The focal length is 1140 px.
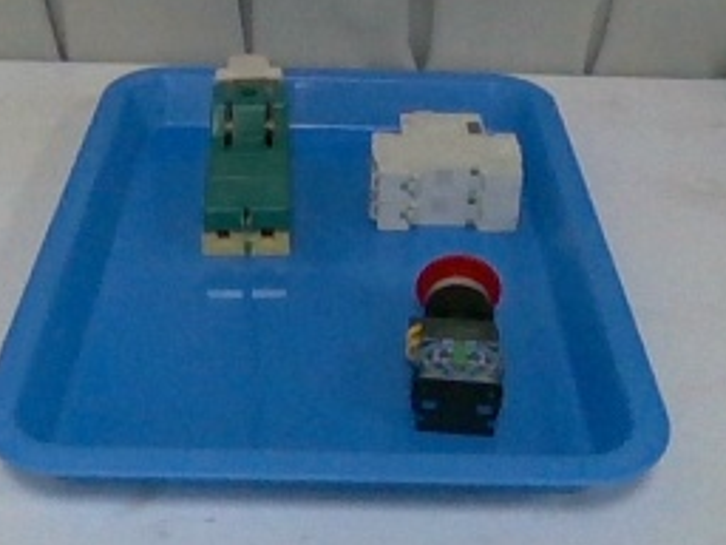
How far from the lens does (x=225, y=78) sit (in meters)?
0.645

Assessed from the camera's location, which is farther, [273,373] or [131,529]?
[273,373]

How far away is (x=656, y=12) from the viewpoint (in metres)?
0.727

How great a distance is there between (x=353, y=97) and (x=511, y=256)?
166 mm

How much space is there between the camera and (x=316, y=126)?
2.259ft

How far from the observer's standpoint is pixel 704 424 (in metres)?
0.496

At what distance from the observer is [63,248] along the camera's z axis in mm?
513

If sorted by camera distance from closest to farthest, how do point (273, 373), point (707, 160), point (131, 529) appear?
point (131, 529) → point (273, 373) → point (707, 160)

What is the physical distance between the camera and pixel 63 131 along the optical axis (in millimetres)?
677

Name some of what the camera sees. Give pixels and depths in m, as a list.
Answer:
- button (452, 342): 0.476 m

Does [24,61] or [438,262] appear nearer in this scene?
[438,262]

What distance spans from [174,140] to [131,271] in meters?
0.133

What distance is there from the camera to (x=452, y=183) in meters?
0.585

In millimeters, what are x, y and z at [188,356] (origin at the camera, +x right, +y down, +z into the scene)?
(-78, 37, 511)

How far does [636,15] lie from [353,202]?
0.814 feet

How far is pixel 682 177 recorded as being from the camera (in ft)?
2.174

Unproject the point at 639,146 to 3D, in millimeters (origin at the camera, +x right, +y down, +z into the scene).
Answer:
(168, -78, 694)

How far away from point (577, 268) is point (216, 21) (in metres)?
0.309
